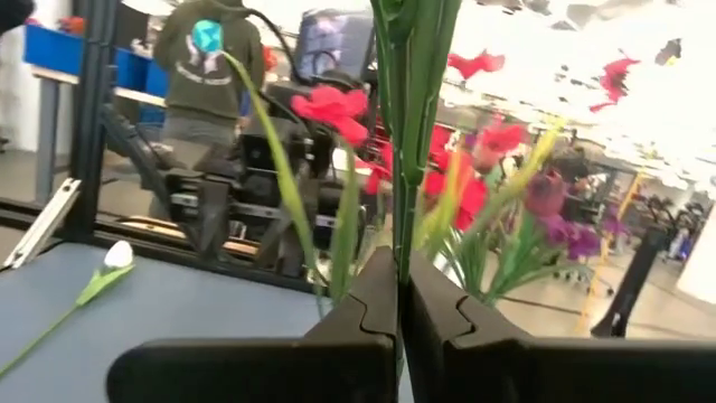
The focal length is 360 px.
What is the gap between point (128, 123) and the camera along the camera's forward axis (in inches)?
22.58

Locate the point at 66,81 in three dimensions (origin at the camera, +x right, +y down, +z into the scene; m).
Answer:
(-1.680, -0.685, 2.008)

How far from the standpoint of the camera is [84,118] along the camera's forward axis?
1.820 feet

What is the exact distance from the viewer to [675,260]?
3957mm

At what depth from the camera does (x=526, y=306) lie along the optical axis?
3282 millimetres

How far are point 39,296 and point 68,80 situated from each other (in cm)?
213.0

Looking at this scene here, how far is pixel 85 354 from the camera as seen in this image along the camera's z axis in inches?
15.09

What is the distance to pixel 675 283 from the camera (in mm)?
3886

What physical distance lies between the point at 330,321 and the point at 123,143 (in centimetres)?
64.0

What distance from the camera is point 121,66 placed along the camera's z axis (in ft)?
6.655

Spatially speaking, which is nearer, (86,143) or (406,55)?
(406,55)

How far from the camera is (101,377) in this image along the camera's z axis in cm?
36.2

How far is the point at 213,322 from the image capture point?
19.31 inches

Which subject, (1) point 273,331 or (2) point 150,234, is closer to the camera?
(1) point 273,331

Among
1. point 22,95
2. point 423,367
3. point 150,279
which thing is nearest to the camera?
point 423,367

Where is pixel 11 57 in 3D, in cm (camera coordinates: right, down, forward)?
(-298.5, -122.7, 302.7)

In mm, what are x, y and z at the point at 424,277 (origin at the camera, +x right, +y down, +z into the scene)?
(14, 17, 83)

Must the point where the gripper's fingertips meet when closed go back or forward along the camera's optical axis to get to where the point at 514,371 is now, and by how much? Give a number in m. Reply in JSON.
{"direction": "back", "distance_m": 0.070}

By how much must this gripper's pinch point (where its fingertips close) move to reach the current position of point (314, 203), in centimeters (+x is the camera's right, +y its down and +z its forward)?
(-5.8, -1.8, 24.1)

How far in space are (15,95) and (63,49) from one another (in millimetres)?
1828

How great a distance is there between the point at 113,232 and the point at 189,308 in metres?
0.255

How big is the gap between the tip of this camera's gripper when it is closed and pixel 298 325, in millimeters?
474

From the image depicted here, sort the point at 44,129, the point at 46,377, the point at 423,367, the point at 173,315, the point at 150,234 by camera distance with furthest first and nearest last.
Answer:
the point at 44,129 → the point at 150,234 → the point at 173,315 → the point at 46,377 → the point at 423,367

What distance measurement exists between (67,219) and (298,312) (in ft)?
1.346

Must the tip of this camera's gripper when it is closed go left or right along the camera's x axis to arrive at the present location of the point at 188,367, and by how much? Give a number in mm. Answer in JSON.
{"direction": "left", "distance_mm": 27}

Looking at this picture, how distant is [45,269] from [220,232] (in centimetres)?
36.3
